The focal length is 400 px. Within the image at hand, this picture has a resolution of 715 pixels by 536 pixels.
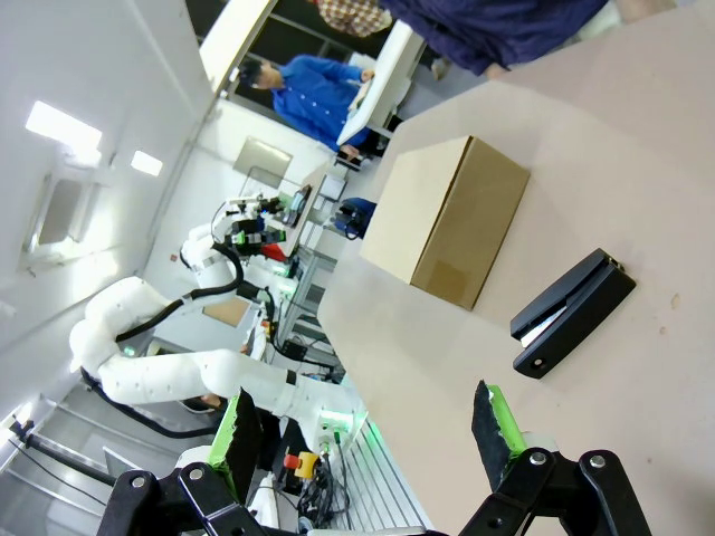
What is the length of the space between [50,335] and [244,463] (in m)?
3.973

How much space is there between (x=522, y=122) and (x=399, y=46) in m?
1.548

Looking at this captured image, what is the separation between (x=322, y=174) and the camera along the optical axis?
234.2cm

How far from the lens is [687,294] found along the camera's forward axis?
21.2 cm

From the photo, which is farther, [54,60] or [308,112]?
[308,112]

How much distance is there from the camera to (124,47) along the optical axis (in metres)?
2.297

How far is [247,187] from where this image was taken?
6062 millimetres

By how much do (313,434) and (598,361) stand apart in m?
0.805

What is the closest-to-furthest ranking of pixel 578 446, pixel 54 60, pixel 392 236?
pixel 578 446 < pixel 392 236 < pixel 54 60

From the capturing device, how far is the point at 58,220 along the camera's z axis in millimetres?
2477

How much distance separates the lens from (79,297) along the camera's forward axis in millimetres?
3455

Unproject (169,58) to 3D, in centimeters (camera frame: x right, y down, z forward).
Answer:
(-180.9, -211.4, 321.6)

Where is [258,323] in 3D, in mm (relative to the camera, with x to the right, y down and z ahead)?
(-714, 324, 2872)

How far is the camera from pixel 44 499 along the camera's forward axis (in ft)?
8.124

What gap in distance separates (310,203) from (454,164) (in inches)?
72.83

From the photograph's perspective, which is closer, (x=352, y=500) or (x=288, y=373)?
(x=352, y=500)

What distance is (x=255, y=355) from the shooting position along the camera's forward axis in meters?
2.498

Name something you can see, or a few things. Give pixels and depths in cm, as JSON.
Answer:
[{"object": "black stapler", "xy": [572, 314], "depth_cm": 27.8}, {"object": "box", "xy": [447, 218], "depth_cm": 44.3}]
